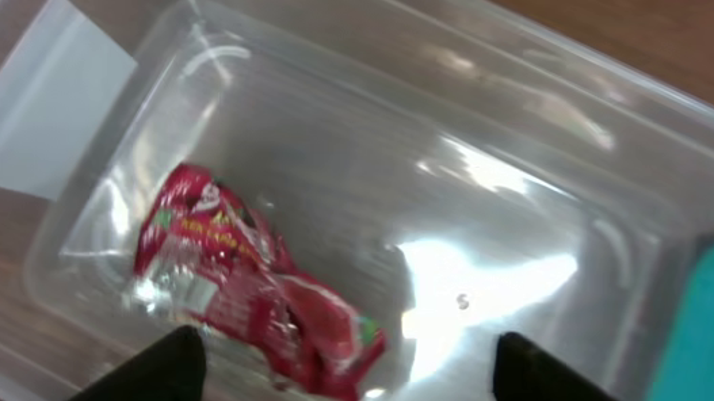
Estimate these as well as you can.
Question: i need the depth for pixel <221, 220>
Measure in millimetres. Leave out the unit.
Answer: 205

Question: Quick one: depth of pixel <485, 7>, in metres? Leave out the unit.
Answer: 0.154

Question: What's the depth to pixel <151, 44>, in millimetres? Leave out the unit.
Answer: 239

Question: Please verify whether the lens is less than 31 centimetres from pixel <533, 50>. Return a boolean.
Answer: True

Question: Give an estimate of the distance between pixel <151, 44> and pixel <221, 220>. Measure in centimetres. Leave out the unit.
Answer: 11.3

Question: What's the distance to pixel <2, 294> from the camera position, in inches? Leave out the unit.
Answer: 9.2

